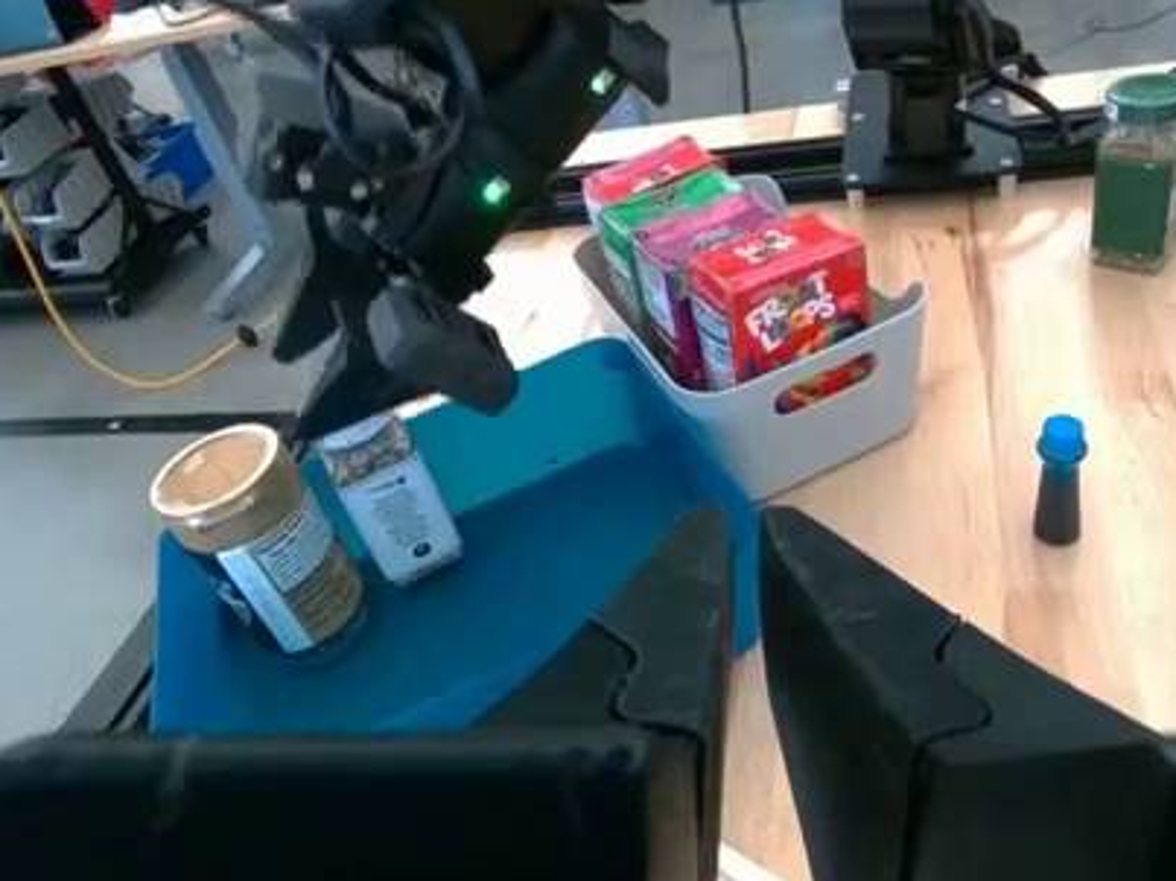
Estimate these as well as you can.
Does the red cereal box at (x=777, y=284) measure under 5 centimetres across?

no

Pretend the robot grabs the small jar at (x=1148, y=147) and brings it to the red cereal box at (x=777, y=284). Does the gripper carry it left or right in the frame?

left

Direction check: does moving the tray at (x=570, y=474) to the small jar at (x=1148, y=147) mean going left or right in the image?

right

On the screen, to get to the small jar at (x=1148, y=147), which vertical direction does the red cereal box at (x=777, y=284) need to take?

up

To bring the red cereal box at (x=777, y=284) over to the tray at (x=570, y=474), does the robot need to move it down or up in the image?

down

